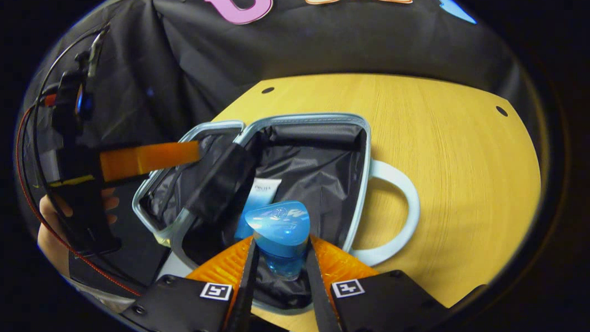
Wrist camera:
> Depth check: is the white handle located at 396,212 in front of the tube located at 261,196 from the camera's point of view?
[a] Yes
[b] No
a
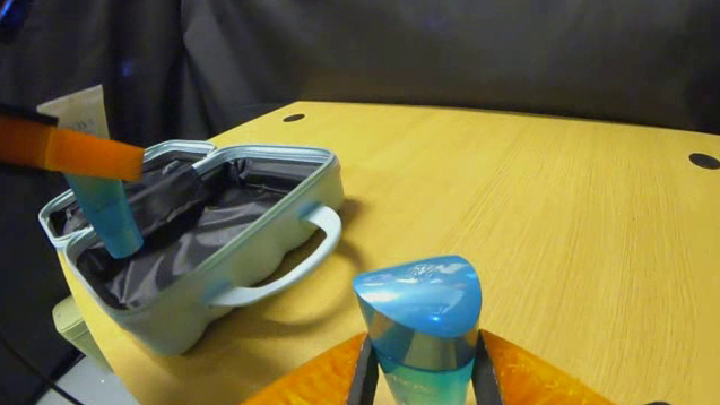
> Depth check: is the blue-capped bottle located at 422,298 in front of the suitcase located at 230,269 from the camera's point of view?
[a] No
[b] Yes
b
